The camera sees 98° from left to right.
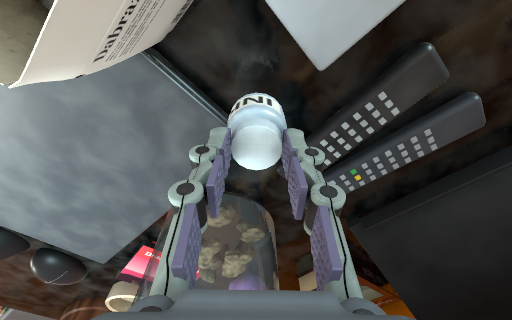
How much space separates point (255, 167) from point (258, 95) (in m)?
0.056

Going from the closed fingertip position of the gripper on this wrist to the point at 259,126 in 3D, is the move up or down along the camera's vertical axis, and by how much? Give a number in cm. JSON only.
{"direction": "up", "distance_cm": 1.9}

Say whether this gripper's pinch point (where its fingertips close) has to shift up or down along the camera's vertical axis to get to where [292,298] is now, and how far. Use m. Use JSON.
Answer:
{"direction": "down", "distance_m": 0.035}

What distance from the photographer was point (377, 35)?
0.646ft

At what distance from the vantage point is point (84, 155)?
24.0 cm

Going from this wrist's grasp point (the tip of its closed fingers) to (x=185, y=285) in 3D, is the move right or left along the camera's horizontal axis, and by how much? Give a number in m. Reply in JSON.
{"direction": "left", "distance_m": 0.023}

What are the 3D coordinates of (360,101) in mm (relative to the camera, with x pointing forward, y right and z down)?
(218, 102, -57)

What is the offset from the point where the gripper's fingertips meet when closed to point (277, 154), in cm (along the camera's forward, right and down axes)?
(1.1, 1.4, -0.2)

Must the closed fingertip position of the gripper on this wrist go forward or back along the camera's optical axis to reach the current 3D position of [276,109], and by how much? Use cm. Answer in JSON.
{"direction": "forward", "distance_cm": 1.9}

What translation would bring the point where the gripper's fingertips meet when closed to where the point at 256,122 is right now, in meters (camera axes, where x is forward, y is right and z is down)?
(0.003, 0.000, -0.022)

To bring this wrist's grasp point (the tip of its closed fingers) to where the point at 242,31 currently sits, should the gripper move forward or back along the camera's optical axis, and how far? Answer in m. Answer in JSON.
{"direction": "forward", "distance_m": 0.055}

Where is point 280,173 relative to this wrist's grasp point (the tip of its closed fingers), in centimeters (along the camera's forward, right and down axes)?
(13.0, 2.9, 1.9)

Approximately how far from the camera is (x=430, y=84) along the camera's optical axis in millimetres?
205

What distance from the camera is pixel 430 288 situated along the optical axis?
31.8cm

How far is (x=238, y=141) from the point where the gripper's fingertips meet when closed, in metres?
0.017

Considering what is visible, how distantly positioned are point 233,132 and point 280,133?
0.106 ft

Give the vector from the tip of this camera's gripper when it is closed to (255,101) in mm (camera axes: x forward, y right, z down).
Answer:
(19, -1, -40)

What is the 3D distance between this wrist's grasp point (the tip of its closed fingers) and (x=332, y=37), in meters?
0.109

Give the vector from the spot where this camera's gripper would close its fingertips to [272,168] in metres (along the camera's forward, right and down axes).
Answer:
(0.148, 0.021, 0.013)
